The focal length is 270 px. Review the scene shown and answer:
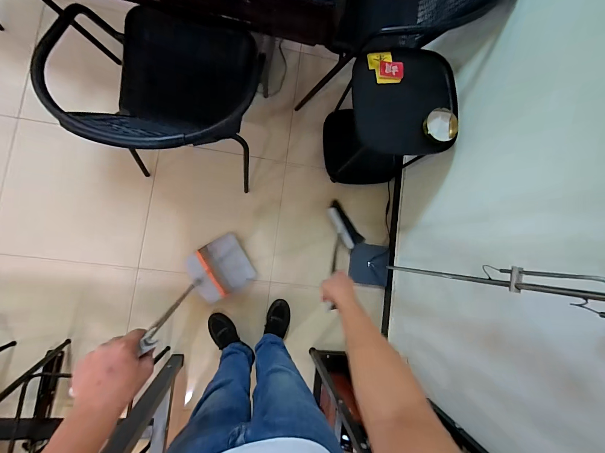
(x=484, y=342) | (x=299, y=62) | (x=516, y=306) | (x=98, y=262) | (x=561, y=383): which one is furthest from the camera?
(x=299, y=62)

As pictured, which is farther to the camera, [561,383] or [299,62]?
[299,62]

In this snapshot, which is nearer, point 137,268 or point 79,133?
point 79,133

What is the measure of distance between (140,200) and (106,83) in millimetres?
549

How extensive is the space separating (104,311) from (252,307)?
65.0 cm

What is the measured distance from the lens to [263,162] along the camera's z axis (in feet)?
4.736

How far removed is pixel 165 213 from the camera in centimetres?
134.5

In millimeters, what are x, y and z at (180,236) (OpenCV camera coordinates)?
(-617, 52, 1379)

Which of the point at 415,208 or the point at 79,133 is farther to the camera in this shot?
the point at 415,208

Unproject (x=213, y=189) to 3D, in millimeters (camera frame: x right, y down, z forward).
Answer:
(-463, -194, 1431)

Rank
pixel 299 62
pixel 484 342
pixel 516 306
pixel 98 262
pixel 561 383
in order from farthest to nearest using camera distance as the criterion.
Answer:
1. pixel 299 62
2. pixel 98 262
3. pixel 484 342
4. pixel 516 306
5. pixel 561 383

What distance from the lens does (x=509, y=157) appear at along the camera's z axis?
85.8 cm

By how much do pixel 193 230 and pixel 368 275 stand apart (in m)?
0.923

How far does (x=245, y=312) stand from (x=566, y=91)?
1.369 meters

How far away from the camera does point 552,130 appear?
0.727m

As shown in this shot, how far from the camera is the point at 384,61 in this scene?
0.986 m

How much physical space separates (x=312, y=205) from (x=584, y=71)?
1029mm

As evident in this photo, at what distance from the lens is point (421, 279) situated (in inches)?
42.51

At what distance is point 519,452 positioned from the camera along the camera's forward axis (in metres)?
0.666

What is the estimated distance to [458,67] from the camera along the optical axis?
114.5cm

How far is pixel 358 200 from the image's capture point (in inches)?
57.20

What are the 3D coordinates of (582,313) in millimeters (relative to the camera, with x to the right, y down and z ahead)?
(558, 174, 546)

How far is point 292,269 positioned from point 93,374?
3.454ft
